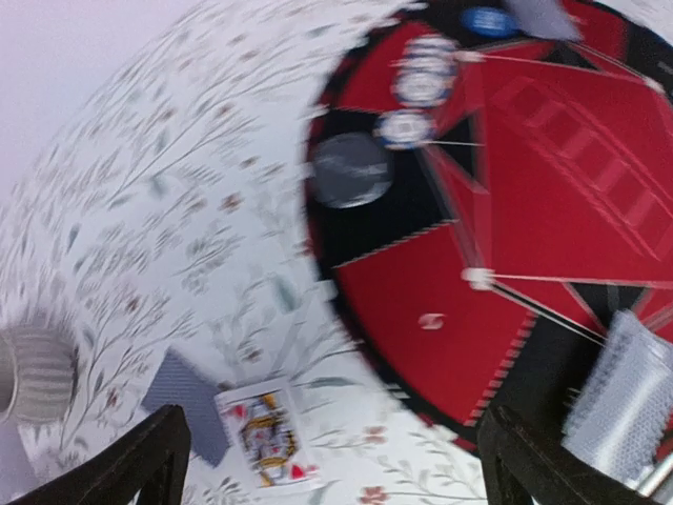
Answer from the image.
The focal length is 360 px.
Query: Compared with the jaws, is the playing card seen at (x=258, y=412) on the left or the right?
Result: left
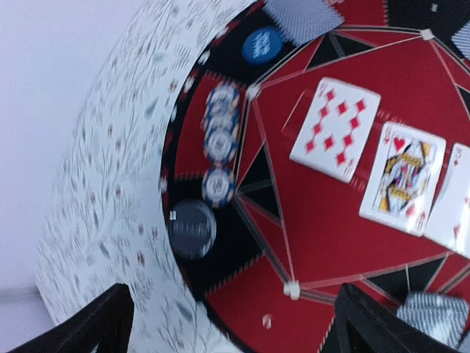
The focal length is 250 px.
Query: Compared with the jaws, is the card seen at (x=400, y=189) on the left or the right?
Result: right
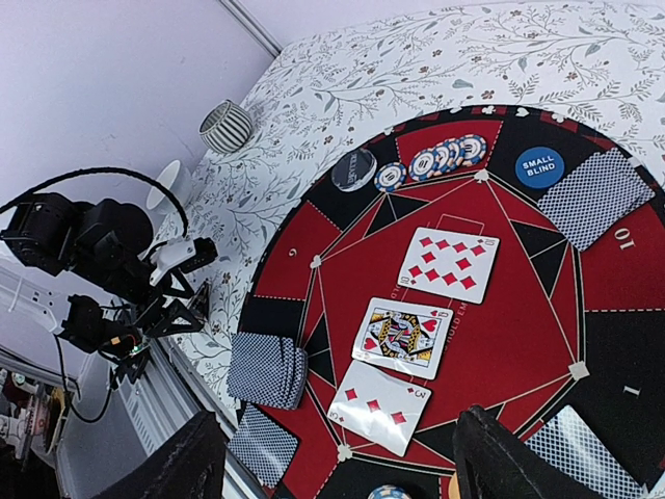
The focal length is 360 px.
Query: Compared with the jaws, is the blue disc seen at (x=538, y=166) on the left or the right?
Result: right
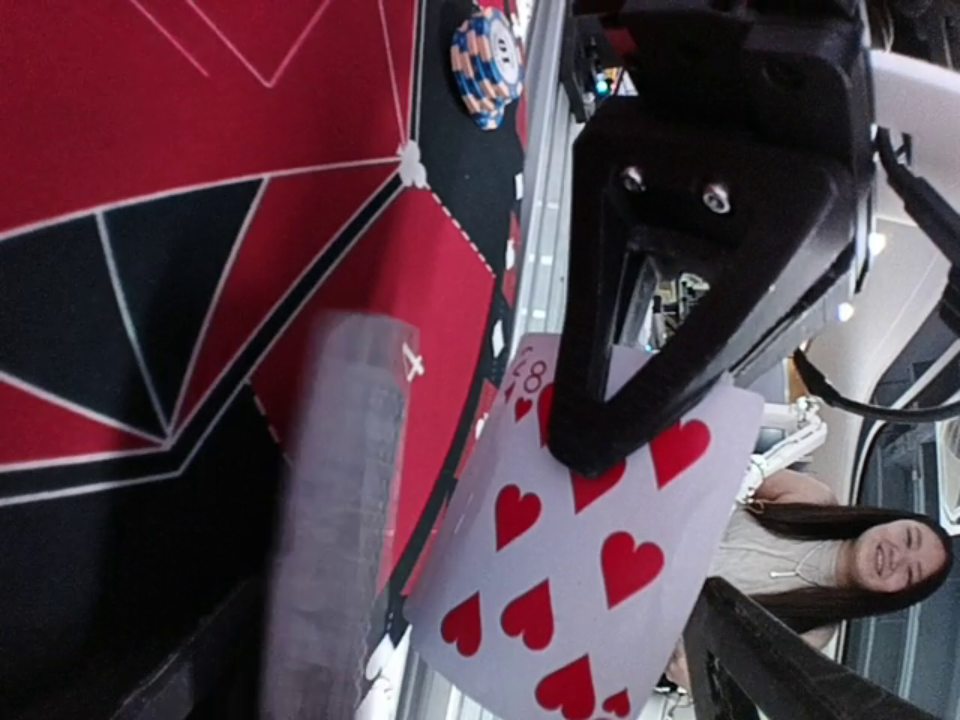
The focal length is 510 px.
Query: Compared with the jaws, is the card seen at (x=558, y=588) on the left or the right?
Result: right
